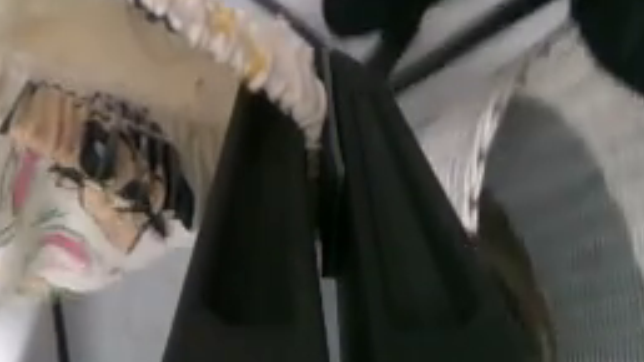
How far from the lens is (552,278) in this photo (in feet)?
3.09

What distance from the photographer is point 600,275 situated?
88.1 centimetres

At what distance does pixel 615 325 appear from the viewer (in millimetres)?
874

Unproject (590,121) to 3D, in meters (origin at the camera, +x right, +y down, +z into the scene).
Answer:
(0.264, -0.061, 0.830)

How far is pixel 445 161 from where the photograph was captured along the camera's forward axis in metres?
0.62

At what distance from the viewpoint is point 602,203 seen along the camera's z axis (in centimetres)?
85.6

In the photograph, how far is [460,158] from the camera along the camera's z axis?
60.4 centimetres

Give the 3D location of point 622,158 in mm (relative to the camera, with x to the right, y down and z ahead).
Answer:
(291, -24, 822)

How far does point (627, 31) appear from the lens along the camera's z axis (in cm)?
43.0

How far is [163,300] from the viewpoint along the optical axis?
946 mm

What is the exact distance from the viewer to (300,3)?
109.2 cm
